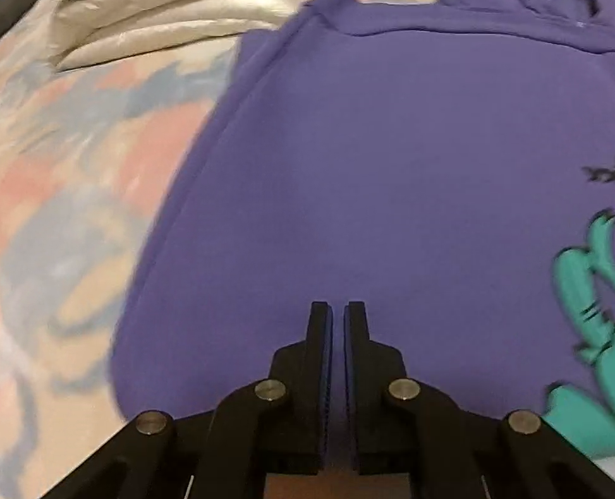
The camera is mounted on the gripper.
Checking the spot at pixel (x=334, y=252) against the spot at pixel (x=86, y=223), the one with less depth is the spot at pixel (x=334, y=252).
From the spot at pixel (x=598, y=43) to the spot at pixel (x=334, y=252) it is 26.1 cm.
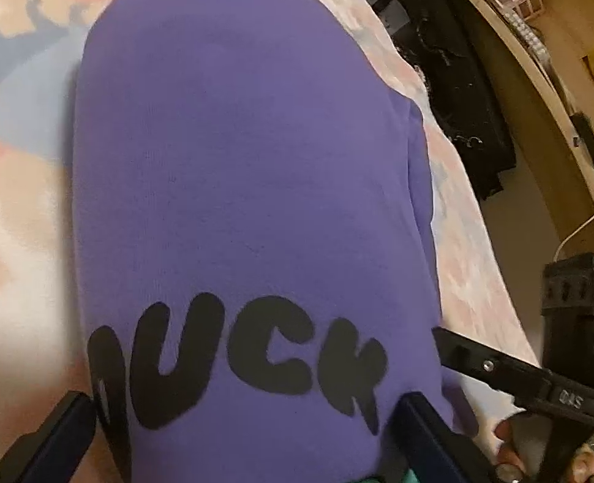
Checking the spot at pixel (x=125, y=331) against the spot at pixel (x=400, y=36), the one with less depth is the spot at pixel (x=125, y=331).
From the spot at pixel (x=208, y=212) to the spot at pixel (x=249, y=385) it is 4.9 cm.
